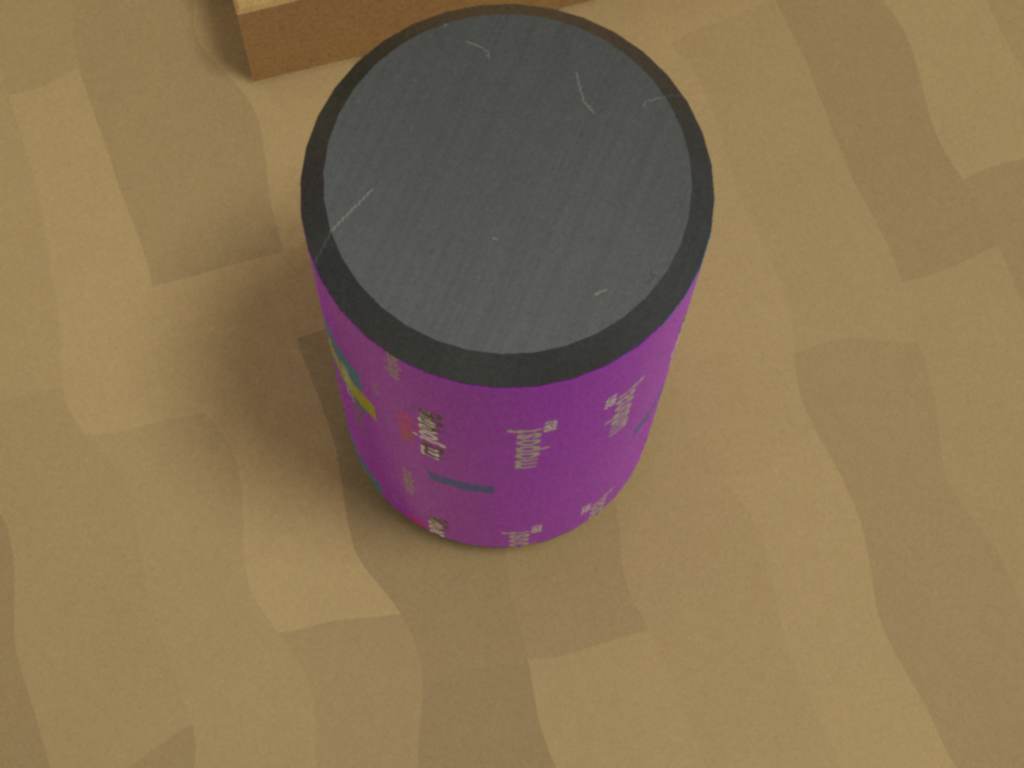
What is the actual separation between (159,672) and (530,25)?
0.167 meters

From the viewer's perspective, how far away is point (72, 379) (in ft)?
1.364

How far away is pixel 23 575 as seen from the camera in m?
0.402

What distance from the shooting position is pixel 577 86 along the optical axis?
304mm

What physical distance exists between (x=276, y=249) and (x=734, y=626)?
5.14 inches

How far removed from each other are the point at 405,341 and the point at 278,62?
15.8 cm

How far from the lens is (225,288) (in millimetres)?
423

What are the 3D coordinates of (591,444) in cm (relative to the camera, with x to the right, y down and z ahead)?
(1.4, 1.1, 33.9)

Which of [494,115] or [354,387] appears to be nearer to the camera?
[494,115]

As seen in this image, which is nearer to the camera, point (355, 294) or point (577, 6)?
point (355, 294)

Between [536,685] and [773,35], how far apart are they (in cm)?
16.1

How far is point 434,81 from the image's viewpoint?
0.304m

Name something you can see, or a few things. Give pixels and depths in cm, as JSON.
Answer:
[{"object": "can", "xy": [504, 263], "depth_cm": 29.5}]

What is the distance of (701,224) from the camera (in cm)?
30.0

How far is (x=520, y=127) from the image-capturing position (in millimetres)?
302

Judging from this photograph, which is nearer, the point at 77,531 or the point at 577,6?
the point at 77,531

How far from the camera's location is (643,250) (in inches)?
11.66

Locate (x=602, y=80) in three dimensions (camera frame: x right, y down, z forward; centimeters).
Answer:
(1.4, -4.9, 30.5)
